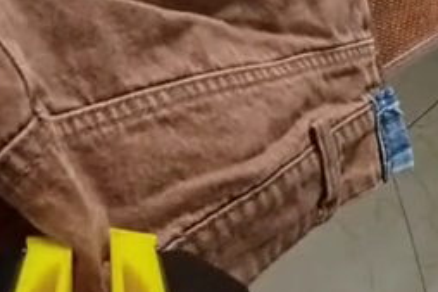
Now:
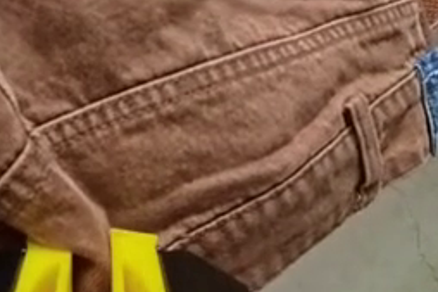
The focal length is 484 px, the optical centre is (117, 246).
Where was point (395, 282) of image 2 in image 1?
out of view
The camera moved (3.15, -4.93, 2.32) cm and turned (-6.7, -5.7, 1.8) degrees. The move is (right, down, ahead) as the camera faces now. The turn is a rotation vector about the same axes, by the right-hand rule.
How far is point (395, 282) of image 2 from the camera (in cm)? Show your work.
Match in image 1: out of view, so can't triangulate
Estimated depth ≈ 125.4 cm
